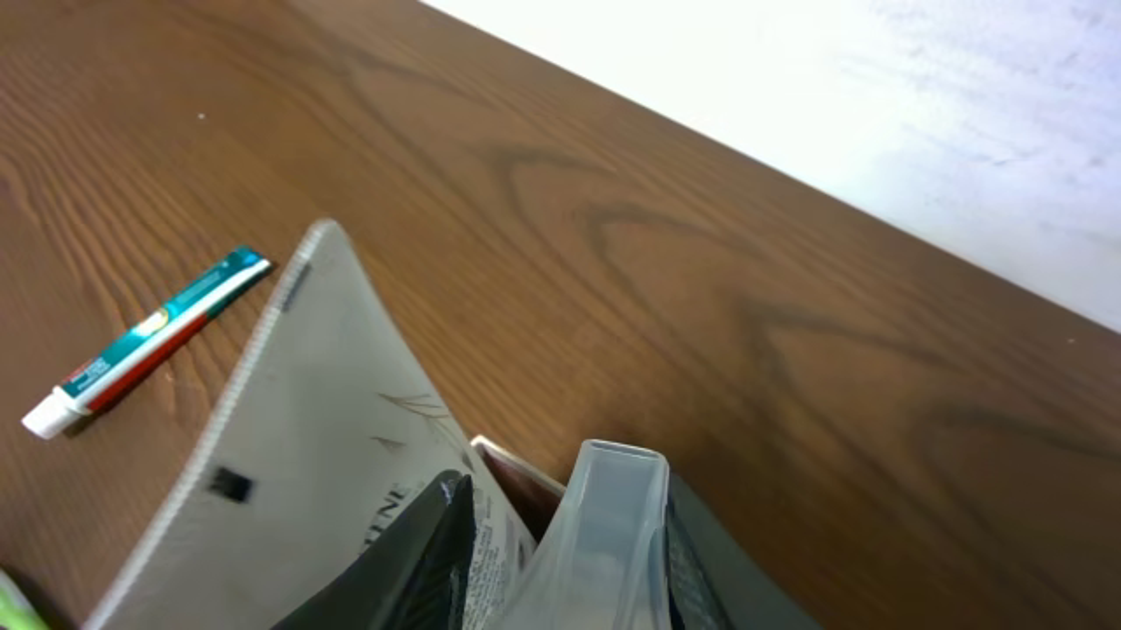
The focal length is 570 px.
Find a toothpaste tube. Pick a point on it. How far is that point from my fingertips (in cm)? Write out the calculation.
Where the fingertips would meet: at (554, 521), depth ≈ 9.5 cm
Toothpaste tube: at (151, 342), depth ≈ 31.5 cm
Forward = object depth - fingertip depth = 31.5 - 9.5 = 22.0 cm
Right of the fingertips ≈ -22.6 cm
Down from the fingertips ≈ -1.8 cm
Distance = √(forward² + right² + down²) = √(22.0² + (-22.6)² + (-1.8)²) = 31.6 cm
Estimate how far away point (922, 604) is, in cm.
22.9
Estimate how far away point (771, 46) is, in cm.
30.0
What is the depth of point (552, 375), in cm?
30.0
